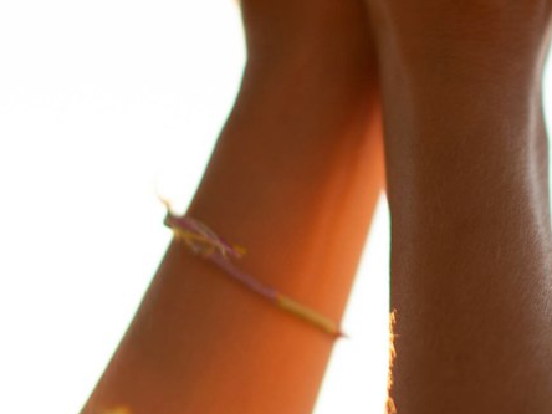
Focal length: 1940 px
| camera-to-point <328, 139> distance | 0.507 m. |
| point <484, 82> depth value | 0.436 m. |
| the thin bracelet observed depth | 0.471 m. |
